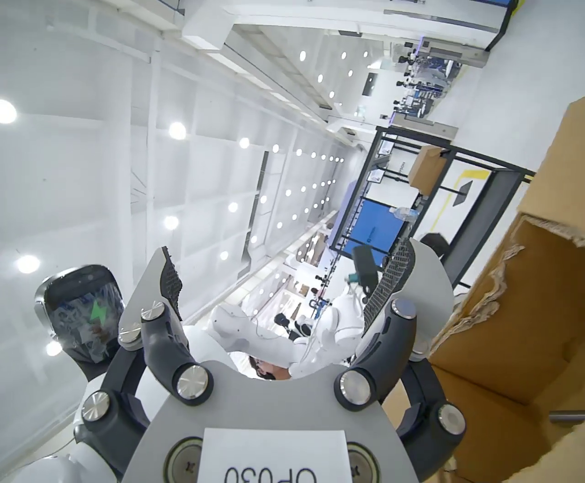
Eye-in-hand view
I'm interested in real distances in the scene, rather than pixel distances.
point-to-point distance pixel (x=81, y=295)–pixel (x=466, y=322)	27.8 inches.
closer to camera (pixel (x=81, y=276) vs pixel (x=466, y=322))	Pixel (x=466, y=322).
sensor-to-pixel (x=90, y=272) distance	19.2 inches.
